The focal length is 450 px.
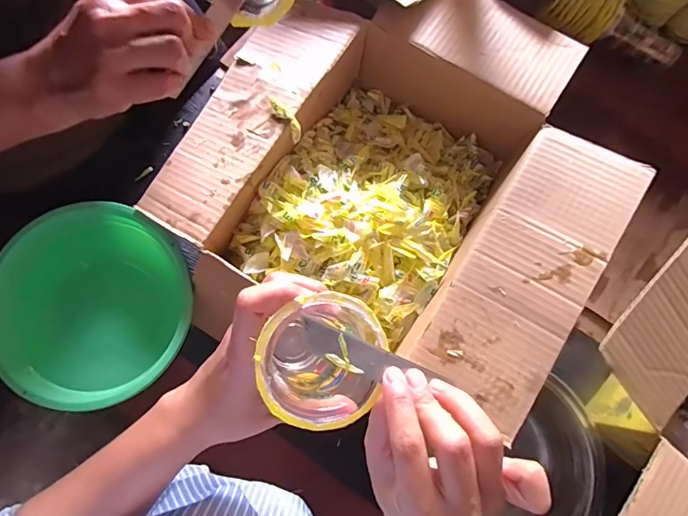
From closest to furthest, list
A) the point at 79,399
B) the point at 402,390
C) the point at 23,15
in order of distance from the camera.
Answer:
the point at 402,390
the point at 23,15
the point at 79,399

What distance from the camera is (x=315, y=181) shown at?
1.754 feet

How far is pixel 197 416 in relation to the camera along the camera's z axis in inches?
10.27

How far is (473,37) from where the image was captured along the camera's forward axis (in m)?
0.539

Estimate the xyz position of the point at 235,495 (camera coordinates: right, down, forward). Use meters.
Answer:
(-0.081, 0.176, 0.319)

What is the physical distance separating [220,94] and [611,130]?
587 millimetres

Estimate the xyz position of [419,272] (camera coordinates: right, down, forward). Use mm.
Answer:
(82, 18, 511)

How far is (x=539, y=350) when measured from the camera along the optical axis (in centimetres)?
44.6

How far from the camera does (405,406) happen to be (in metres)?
0.227

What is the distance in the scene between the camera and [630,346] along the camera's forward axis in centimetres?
43.9

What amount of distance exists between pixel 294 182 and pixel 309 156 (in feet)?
0.149

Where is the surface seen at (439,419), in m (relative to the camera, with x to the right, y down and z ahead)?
(0.046, 0.081, 0.224)

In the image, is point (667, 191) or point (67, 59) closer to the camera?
point (67, 59)

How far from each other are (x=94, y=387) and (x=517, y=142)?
599 mm

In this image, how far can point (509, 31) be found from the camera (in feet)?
1.805

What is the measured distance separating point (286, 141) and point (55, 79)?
0.245 metres

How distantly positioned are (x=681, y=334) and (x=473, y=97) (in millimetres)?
348

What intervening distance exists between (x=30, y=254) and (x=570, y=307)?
23.02 inches

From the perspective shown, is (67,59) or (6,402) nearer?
(67,59)

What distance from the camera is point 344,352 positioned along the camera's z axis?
0.772 ft

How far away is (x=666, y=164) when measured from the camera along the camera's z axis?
69.8 cm

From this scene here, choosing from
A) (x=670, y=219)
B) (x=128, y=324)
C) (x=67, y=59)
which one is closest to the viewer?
(x=67, y=59)
